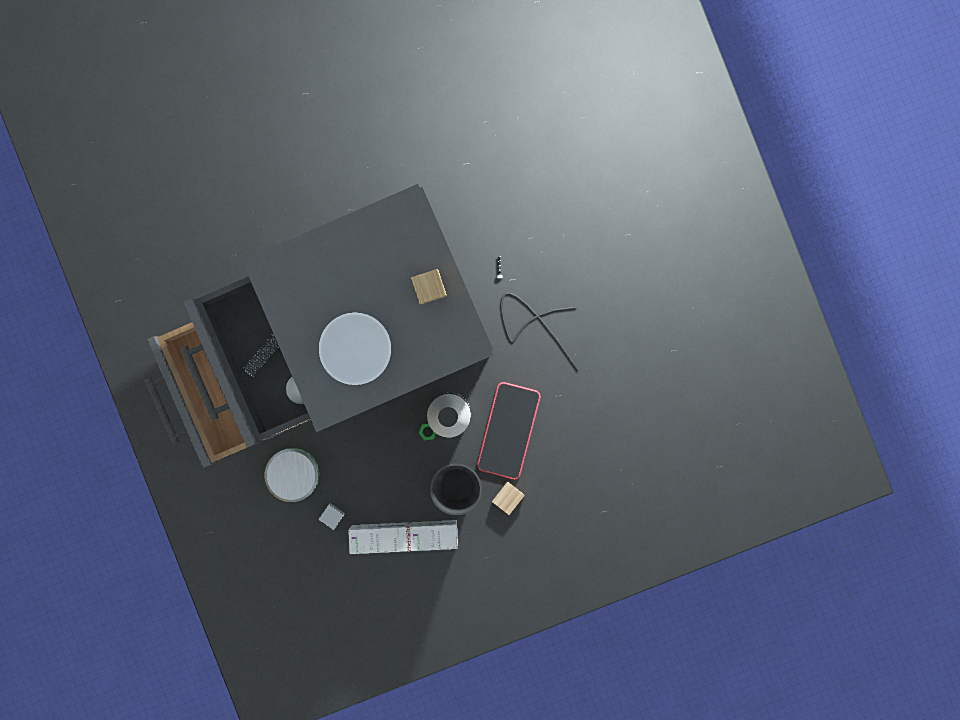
Q: Let me know the depth of the bowl at (x=354, y=348). (Unit: centimetres) No need to be exact. Just the number.
A: 255
Q: Please report how much more distance separates the camera from the cup at (x=456, y=489) than from the cube at (x=428, y=286). (Unit: centimetres) No need to be exact. Just the number.
A: 63
Q: From this vantage point, how far off is the point at (x=367, y=539), in centimetres? No need to be exact. Just the number.
A: 307
Q: How much distance separates the camera from the point at (x=447, y=186), in centimetres? No need to be exact. Just the number.
A: 315
